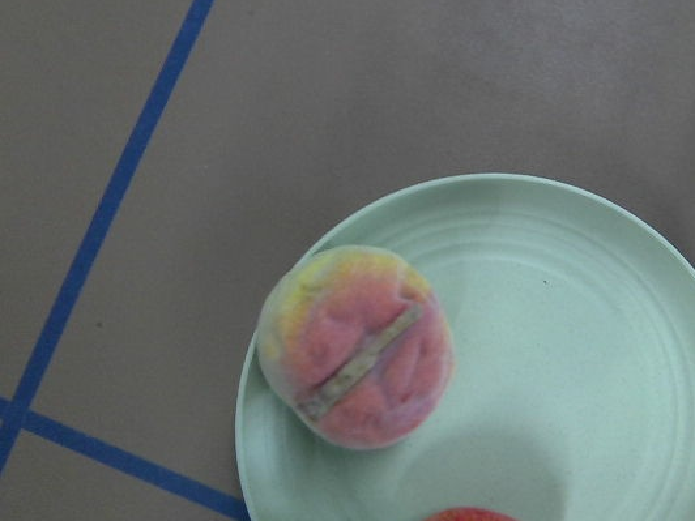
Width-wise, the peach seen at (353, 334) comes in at 82 mm.
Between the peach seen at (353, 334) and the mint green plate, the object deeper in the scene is the mint green plate.
